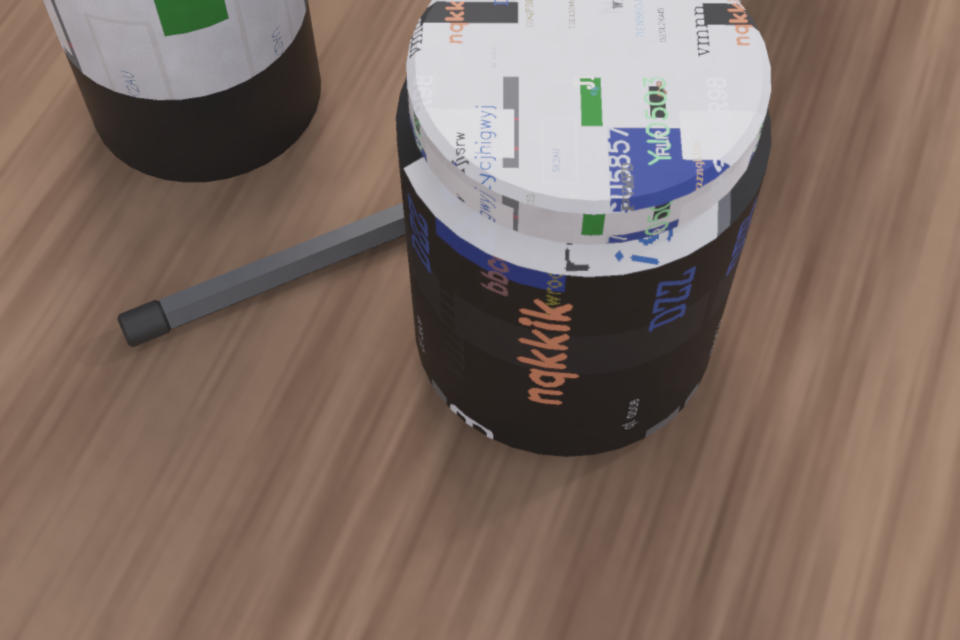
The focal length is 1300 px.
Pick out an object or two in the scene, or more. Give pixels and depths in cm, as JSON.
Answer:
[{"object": "jar", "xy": [577, 207], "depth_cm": 26.4}]

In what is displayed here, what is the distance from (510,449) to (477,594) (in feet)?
0.14

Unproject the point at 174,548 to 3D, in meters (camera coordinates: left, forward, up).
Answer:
(0.082, 0.350, -0.061)

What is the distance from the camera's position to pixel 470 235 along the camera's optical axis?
28.3 cm

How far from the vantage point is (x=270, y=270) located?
1.258 ft

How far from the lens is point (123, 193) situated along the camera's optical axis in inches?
16.16

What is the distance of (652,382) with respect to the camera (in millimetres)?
330

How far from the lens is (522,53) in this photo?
284 millimetres

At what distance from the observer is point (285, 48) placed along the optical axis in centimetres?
38.7

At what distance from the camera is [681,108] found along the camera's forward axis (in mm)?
276

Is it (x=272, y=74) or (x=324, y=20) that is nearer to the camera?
(x=272, y=74)

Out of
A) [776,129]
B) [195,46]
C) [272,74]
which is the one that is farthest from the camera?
[776,129]

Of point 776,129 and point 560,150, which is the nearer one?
point 560,150

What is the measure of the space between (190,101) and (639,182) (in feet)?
0.55

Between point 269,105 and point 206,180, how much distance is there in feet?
0.11

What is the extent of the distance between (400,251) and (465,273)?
106 millimetres

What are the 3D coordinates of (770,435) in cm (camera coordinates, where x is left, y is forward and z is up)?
(-8.2, 36.6, -3.2)

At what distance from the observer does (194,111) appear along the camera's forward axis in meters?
0.38
